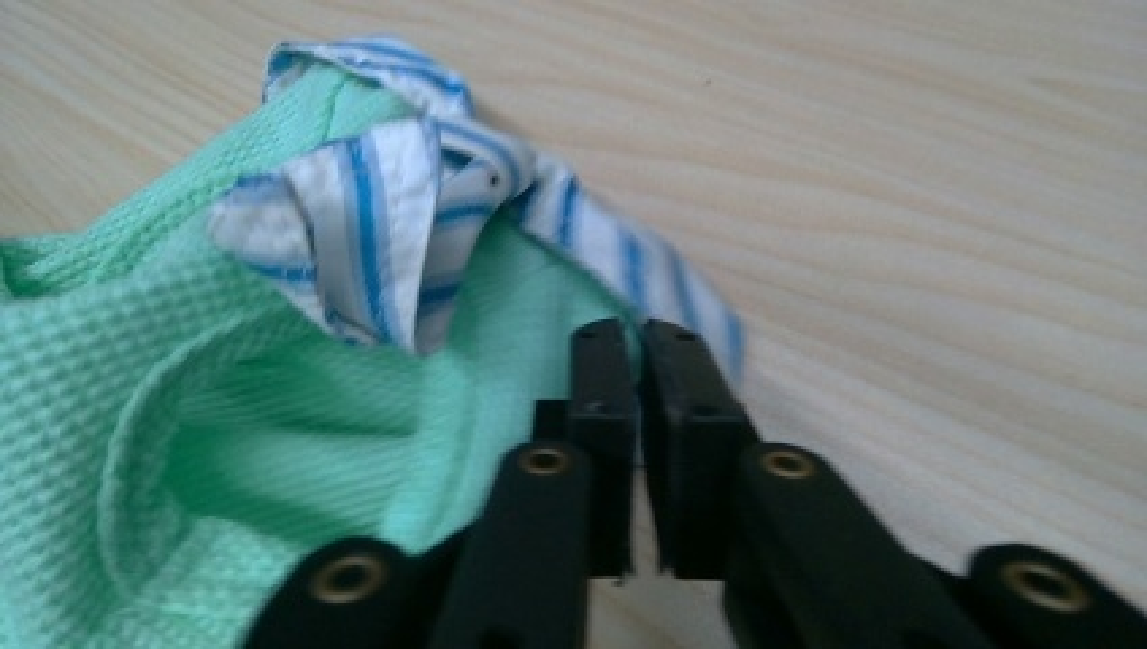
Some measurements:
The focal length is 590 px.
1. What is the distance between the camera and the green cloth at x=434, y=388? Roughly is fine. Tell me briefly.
Along the camera's viewing axis, the green cloth at x=434, y=388 is 13 centimeters out.
